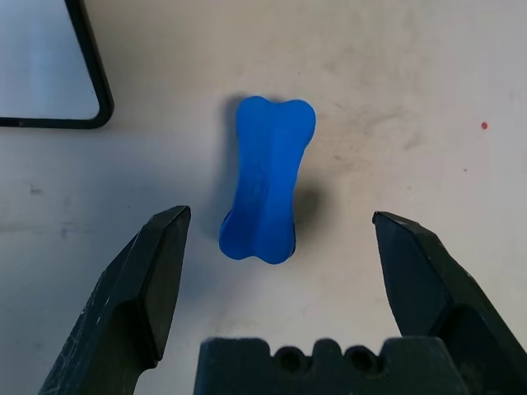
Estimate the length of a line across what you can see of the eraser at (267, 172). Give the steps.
Real span ≈ 6.4 cm
Edge pixels: (256, 256), (278, 102)
Span in the image = √((278 - 256)² + (256 - 102)²) = 156 px
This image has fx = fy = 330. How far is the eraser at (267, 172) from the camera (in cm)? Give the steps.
Distance from the camera = focal length × real span / span in the image = 330 × 6.4 / 156 = 13.5 cm
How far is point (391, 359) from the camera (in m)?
0.060
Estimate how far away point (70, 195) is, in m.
0.153
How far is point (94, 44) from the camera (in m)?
0.139
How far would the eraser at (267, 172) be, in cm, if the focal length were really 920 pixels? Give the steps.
Distance from the camera = focal length × real span / span in the image = 920 × 6.4 / 156 = 37.7 cm
